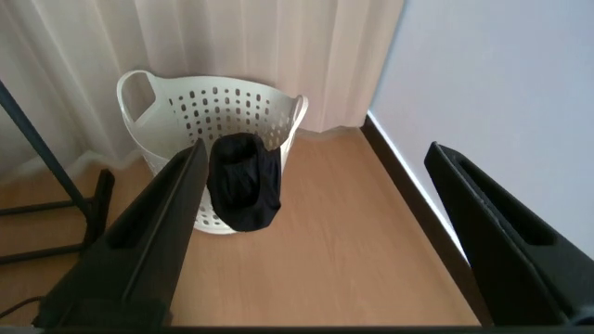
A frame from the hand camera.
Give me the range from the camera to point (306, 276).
The camera is 0.834 meters from point (306, 276).
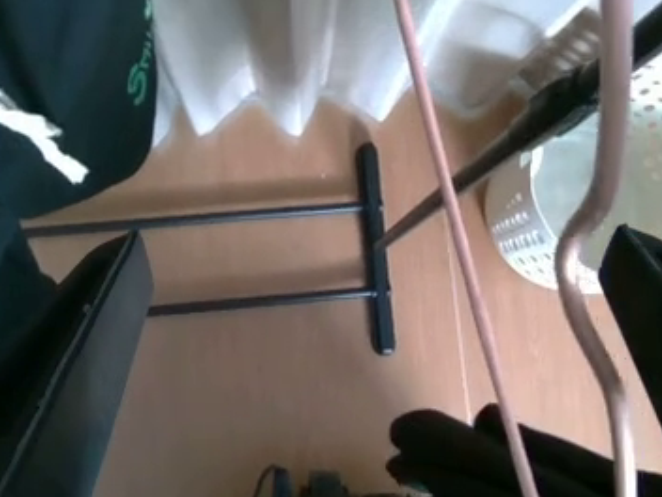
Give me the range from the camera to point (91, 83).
The camera is 0.418 meters from point (91, 83).
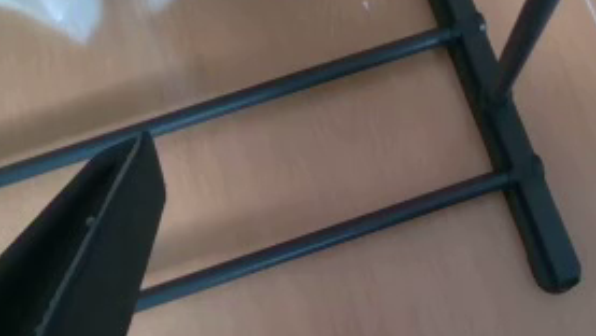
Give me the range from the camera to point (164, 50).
The camera is 0.789 meters from point (164, 50).
